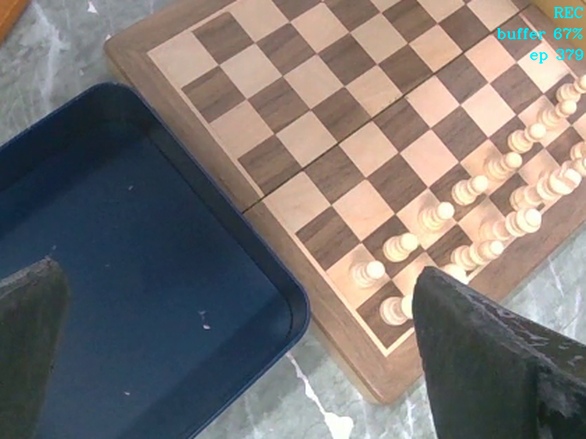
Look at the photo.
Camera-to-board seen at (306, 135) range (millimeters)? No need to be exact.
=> Roughly 393 mm.
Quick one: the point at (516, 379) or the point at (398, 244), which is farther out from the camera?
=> The point at (398, 244) lies farther out.
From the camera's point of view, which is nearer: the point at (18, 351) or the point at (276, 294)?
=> That would be the point at (18, 351).
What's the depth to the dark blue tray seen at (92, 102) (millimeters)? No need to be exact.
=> 350 mm from the camera.
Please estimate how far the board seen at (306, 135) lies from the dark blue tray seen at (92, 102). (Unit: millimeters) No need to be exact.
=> Best guess: 135 mm.
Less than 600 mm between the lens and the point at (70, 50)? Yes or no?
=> Yes.
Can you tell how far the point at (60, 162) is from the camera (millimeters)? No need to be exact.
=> Roughly 376 mm from the viewpoint.
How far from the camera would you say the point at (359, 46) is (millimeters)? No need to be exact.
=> Somewhere near 419 mm.
